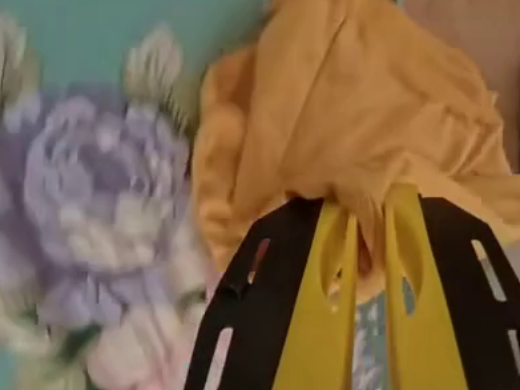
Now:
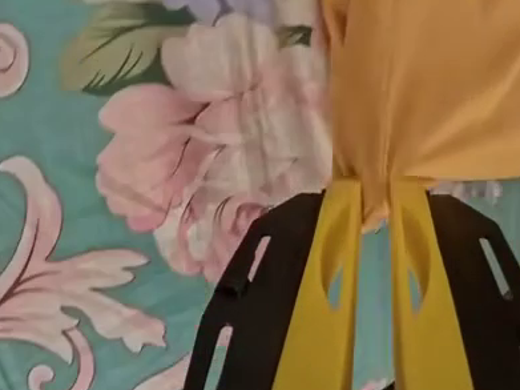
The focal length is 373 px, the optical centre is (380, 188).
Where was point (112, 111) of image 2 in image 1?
out of view
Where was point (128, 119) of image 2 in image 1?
out of view
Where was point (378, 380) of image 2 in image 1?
out of view
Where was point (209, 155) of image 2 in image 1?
out of view
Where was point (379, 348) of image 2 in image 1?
out of view
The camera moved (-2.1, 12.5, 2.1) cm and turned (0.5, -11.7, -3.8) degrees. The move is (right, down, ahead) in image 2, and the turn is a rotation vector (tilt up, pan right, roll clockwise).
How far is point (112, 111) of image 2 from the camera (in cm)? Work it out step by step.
Same point in image 1: out of view, so can't triangulate
Estimated depth ≈ 11.8 cm
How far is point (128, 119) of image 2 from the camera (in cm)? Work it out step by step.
Same point in image 1: out of view, so can't triangulate
Estimated depth ≈ 12.3 cm
